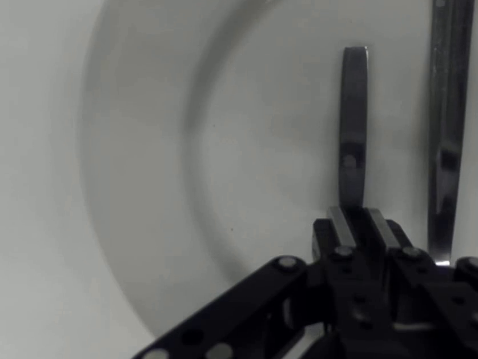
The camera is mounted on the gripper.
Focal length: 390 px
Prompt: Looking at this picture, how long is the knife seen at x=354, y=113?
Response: 3 inches, roughly.

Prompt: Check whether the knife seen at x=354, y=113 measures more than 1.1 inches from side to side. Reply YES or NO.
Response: NO

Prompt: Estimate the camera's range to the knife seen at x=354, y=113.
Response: It's about 7 inches away.

